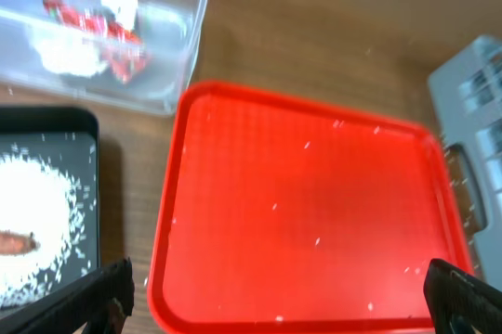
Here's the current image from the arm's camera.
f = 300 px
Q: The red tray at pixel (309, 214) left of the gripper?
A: no
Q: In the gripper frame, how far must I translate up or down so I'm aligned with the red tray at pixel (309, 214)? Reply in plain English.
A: The up/down offset of the red tray at pixel (309, 214) from the tool axis, in the end effector's frame, is 14.6 centimeters down.
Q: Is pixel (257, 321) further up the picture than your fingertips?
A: No.
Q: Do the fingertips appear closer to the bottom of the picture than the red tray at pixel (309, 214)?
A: Yes.
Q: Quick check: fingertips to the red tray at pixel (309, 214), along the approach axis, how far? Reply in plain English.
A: The forward offset of the red tray at pixel (309, 214) from the gripper's fingertips along the tool axis is 24.2 centimeters.
